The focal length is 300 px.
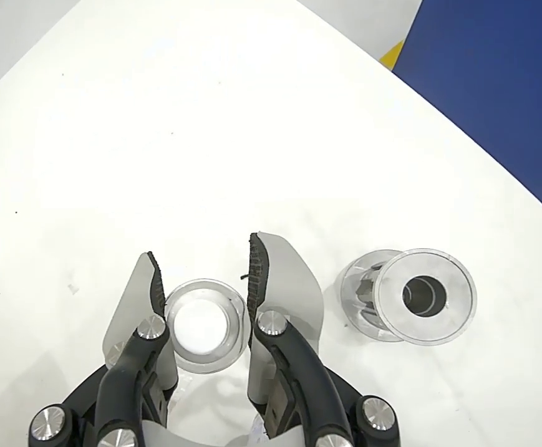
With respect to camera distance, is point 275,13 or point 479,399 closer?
point 479,399

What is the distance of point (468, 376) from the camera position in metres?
0.19

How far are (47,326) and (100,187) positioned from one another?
12.1 centimetres

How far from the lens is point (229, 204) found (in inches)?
8.87

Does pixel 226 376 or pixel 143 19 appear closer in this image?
pixel 226 376

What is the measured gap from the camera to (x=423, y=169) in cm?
21.7

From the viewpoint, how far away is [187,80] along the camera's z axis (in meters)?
0.25

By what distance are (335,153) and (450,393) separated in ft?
0.58

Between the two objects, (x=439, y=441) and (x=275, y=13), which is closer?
(x=439, y=441)

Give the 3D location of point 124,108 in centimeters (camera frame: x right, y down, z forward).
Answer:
(-12.5, -9.7, 25.3)

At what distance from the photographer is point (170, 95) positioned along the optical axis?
0.25 meters

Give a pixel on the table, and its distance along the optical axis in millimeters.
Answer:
(105, 115), 253 millimeters

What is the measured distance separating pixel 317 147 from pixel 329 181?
2.7 cm

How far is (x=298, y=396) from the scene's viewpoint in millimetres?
68

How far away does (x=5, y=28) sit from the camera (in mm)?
1220

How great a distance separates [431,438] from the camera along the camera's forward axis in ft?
0.59

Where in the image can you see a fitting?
[201, 329]

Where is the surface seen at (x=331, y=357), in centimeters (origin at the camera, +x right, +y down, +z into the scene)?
(4.0, 9.0, 19.6)

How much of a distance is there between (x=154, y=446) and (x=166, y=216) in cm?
19.0
